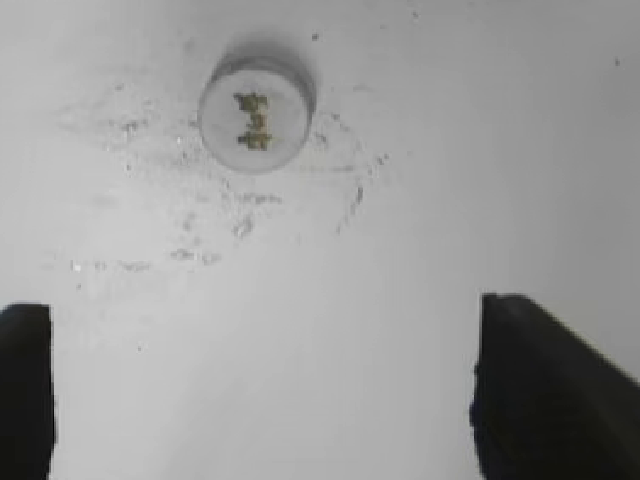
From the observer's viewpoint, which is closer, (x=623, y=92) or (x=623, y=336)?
(x=623, y=92)

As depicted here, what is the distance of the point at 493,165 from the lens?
0.22 m

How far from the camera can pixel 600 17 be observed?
20.7 centimetres

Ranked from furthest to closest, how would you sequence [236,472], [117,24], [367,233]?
[236,472], [367,233], [117,24]

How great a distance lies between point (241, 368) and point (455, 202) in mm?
78

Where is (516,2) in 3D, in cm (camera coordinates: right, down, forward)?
(4.9, -5.9, 20.6)

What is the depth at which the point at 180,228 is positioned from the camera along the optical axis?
22.8 centimetres

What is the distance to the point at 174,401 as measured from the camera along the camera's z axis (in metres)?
0.25

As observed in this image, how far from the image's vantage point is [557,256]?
0.23 meters

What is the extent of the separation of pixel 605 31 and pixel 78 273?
0.15m

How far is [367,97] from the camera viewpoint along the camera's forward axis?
0.21 m

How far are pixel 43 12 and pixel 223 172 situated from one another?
0.06m

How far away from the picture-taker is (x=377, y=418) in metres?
0.25

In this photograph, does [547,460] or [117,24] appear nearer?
[547,460]

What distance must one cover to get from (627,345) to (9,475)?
186mm

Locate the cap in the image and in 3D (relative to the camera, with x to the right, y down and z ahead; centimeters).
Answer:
[257,111], at (-1.6, -3.2, 20.4)

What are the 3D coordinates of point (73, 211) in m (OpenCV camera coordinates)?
(-0.068, -0.008, 0.226)

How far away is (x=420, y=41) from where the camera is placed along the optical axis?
209mm
